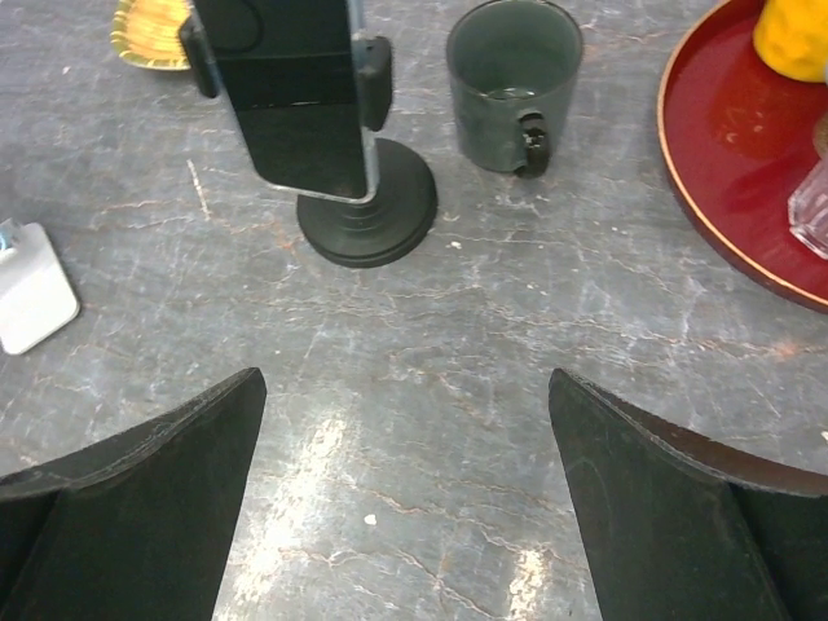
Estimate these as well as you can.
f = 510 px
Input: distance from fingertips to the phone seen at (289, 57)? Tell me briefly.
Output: That's about 15.7 centimeters.
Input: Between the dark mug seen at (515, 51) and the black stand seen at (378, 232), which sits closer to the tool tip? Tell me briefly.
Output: It would be the black stand.
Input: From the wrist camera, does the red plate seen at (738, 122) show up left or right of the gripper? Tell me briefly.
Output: That's right.
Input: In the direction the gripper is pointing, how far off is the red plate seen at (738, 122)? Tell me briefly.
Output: 27.7 centimeters more.
